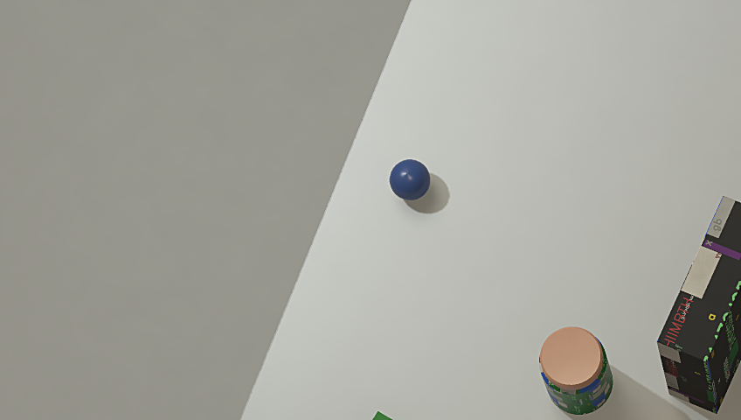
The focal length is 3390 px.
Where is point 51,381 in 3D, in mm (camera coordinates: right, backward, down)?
(-407, -4330, 220)

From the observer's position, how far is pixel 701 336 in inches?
127.71

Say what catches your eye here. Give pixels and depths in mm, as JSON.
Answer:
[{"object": "ball", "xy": [410, 179], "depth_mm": 3503}]

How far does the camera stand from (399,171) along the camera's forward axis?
3508mm

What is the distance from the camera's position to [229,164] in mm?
4386

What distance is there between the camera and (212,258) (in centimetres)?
435.0

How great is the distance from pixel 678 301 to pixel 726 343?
0.266ft

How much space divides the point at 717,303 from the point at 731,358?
138mm

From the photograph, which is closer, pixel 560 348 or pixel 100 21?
pixel 560 348

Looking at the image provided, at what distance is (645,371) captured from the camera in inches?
135.73

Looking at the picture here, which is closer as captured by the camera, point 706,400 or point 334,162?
point 706,400

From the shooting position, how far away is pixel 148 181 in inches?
173.02

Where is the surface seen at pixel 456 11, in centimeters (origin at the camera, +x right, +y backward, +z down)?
(9.1, -359.8, -21.0)

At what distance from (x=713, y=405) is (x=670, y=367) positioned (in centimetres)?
9.4

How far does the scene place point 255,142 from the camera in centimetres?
439.0

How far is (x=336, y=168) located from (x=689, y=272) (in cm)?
115.8

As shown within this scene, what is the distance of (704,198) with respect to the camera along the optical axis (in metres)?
3.495
